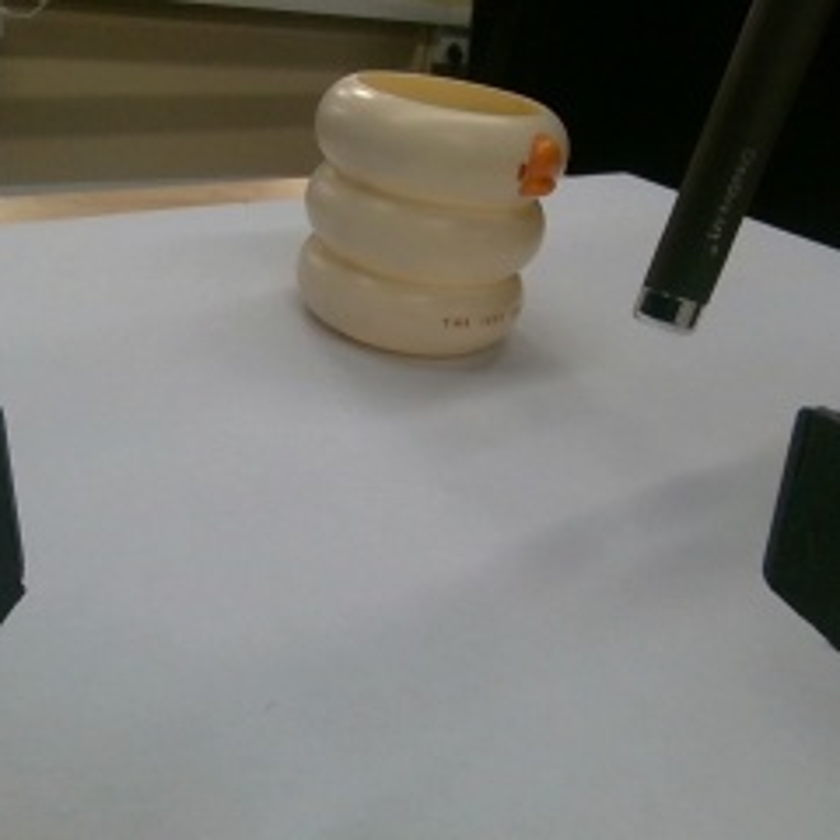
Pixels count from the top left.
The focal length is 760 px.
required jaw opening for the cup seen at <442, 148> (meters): 0.10
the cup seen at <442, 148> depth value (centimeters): 27
